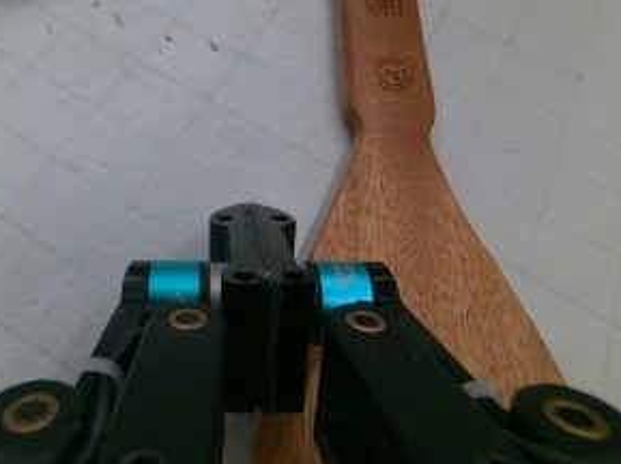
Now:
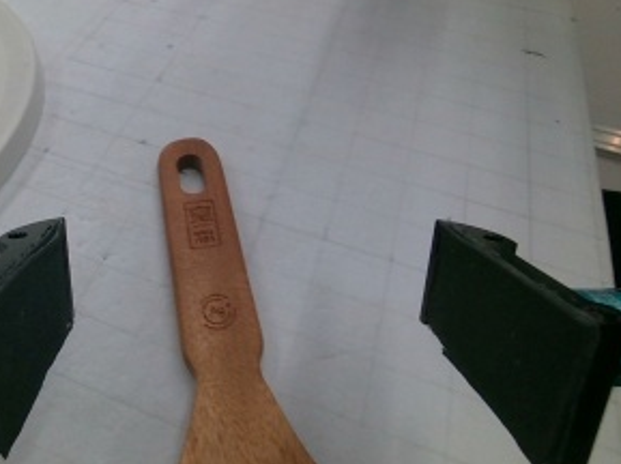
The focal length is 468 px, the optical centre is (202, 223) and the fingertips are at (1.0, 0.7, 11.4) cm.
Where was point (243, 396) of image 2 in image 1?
[410, 155]
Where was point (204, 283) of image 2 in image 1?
[379, 46]
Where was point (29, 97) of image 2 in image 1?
out of view
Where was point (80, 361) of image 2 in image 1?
[251, 104]
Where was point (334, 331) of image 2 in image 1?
[515, 130]
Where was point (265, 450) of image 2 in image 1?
[426, 208]
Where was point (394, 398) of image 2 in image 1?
[573, 199]
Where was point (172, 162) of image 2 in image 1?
out of view
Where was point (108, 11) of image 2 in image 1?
out of view
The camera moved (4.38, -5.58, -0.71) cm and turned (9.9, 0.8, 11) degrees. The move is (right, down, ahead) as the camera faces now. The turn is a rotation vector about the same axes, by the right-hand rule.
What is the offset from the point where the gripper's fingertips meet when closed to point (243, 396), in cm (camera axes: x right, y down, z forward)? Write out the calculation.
In image 1: (410, 155)
Lens distortion: small
With the camera's turn undone = (410, 155) rotated by (-9.9, -0.8, -11) degrees = (390, 199)
Shift in y = 199 - 396 = -197 px
Pixels from centre = 199 - 223 = -24 px
Depth = (focal length * move down - pixels from centre * move ahead) / shift = (468 * (-5.58) - (-24) * (-0.71)) / (-197) = (-2611.44 - 17.04) / (-197) = -2628.48 / (-197) = 13.3 cm
Right of the camera = (x - centre x) * depth / focal length = (243 - 202) * 13.3 / 468 = 1.2 cm
Down from the camera = (y - centre y) * depth / focal length = (396 - 223) * 13.3 / 468 = 4.9 cm
Offset = (right, down, depth) - fingertips = (1.2, 4.9, 13.3) - (1.0, 0.7, 11.4) = (0.2, 4.2, 1.9) cm
If I closed now, would that point be between the fingertips? no
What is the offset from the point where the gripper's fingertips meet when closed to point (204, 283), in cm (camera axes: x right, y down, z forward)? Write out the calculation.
In image 1: (379, 46)
Lens distortion: small
With the camera's turn undone = (379, 46) rotated by (-9.9, -0.8, -11) degrees = (335, 106)
Shift in y = 106 - 283 = -177 px
Pixels from centre = 106 - 223 = -117 px
Depth = (focal length * move down - pixels from centre * move ahead) / shift = (468 * (-5.58) - (-117) * (-0.71)) / (-177) = (-2611.44 - 83.07) / (-177) = -2694.51 / (-177) = 15.2 cm
Right of the camera = (x - centre x) * depth / focal length = (204 - 202) * 15.2 / 468 = 0.1 cm
Down from the camera = (y - centre y) * depth / focal length = (283 - 223) * 15.2 / 468 = 1.9 cm
Offset = (right, down, depth) - fingertips = (0.1, 1.9, 15.2) - (1.0, 0.7, 11.4) = (-0.9, 1.2, 3.8) cm
If I closed now, would that point be between the fingertips? no
